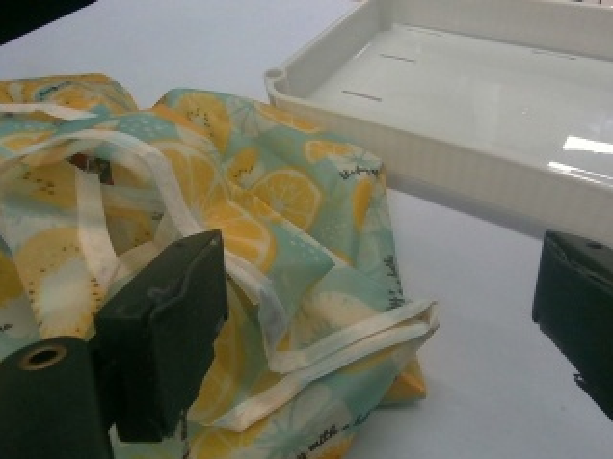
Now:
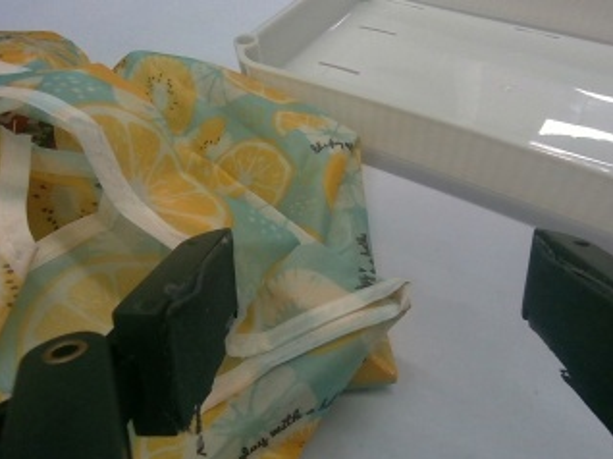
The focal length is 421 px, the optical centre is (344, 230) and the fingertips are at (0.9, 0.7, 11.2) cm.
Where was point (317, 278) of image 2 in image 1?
[349, 299]
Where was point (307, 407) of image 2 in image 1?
[343, 423]
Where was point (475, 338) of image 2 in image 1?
[500, 355]
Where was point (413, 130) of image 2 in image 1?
[434, 154]
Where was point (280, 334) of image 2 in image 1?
[316, 352]
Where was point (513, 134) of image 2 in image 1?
[532, 155]
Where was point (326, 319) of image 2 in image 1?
[359, 336]
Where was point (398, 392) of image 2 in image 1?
[427, 408]
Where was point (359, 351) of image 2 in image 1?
[390, 370]
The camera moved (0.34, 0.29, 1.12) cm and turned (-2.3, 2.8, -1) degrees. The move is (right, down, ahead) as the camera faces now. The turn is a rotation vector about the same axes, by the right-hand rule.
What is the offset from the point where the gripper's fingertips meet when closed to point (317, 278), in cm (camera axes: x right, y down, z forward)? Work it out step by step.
In image 1: (349, 299)
Lens distortion: small
With the camera's turn undone = (349, 299) rotated by (2.3, -2.8, 1) degrees = (327, 282)
Parallax in x = 327 - 317 = 10 px
Pixels from centre = 327 - 344 = -17 px
Depth = (focal length × move right - pixels from centre × move ahead) / parallax = (421 × 0.34 - (-17) × 1.12) / 10 = (143.14 - (-19.04)) / 10 = 162.18 / 10 = 16.2 cm
Right of the camera = (x - centre x) × depth / focal length = (317 - 344) × 16.2 / 421 = -1.0 cm
Down from the camera = (y - centre y) × depth / focal length = (278 - 230) × 16.2 / 421 = 1.8 cm
From the fingertips = (right, down, depth) - fingertips = (-1.0, 1.8, 16.2) - (0.9, 0.7, 11.2) = (-1.9, 1.1, 5.0) cm
Would closing now pinch that exact spot? no
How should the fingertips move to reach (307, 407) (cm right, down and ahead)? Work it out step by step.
In image 1: (343, 423)
Lens distortion: small
With the camera's turn undone = (343, 423) rotated by (2.3, -2.8, 1) degrees = (319, 403)
Parallax in x = 319 - 307 = 12 px
Pixels from centre = 319 - 344 = -25 px
Depth = (focal length × move right - pixels from centre × move ahead) / parallax = (421 × 0.34 - (-25) × 1.12) / 12 = (143.14 - (-28)) / 12 = 171.14 / 12 = 14.3 cm
Right of the camera = (x - centre x) × depth / focal length = (307 - 344) × 14.3 / 421 = -1.3 cm
Down from the camera = (y - centre y) × depth / focal length = (407 - 230) × 14.3 / 421 = 6.0 cm
From the fingertips = (right, down, depth) - fingertips = (-1.3, 6.0, 14.3) - (0.9, 0.7, 11.2) = (-2.2, 5.3, 3.1) cm
Would closing now pinch that exact spot? no
